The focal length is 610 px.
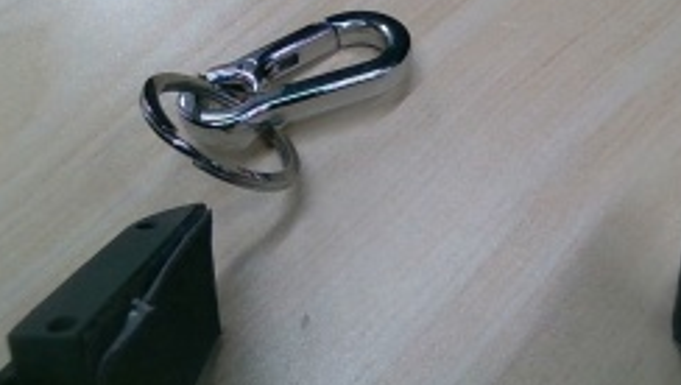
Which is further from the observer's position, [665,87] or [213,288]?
[665,87]

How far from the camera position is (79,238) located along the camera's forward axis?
112mm

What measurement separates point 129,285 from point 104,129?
2.47 inches

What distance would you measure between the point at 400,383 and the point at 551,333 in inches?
1.05

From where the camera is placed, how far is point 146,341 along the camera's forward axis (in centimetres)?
7.1

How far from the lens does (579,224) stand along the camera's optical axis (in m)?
0.108

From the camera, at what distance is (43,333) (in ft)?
0.202

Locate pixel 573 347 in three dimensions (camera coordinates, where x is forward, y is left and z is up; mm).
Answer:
(97, -39, -26)

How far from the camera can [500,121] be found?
12.0cm

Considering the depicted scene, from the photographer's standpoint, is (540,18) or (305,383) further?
(540,18)

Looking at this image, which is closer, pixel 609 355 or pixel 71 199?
pixel 609 355

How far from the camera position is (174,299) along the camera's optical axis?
0.078m

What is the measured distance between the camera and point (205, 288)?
0.086 meters

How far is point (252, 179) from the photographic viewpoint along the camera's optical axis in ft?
0.353

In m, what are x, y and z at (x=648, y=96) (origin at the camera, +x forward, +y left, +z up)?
(0.122, -0.064, 0.020)

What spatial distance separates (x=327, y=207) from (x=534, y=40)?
6.1 centimetres

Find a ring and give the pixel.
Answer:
(277, 99)
